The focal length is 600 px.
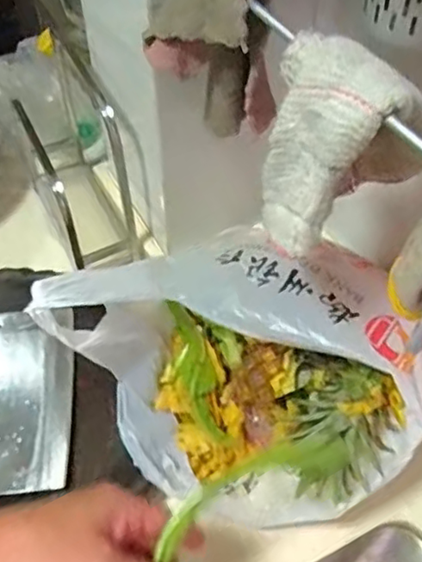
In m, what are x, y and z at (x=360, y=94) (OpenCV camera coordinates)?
(0.080, -0.100, 0.323)

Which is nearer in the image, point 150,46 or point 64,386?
point 150,46

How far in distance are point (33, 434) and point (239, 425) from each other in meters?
0.20

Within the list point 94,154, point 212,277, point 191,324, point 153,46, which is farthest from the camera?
point 94,154

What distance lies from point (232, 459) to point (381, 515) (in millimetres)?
148

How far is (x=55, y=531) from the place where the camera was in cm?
36.1

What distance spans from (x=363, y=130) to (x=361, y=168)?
80 millimetres

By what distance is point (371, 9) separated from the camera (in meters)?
0.35

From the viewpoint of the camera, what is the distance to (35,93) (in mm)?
806

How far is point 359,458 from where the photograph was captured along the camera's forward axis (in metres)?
0.51

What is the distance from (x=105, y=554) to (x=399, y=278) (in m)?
0.24

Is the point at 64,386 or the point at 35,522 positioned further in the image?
the point at 64,386

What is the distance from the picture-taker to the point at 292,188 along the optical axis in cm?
37.8

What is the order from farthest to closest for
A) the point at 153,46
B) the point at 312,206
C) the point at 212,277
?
the point at 212,277, the point at 153,46, the point at 312,206

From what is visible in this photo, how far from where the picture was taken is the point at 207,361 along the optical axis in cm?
57.8

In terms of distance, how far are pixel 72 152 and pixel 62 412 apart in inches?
15.77

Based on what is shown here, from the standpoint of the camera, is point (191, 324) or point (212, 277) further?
point (191, 324)

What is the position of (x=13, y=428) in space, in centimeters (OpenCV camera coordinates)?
(-19.1, 14.2, 57.5)

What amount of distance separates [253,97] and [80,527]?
0.34 m

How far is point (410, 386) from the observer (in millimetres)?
484

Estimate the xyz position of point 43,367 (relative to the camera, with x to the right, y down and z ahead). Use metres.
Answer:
(-0.174, 0.090, 0.617)

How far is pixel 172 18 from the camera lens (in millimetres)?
419

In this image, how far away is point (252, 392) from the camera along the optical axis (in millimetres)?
563
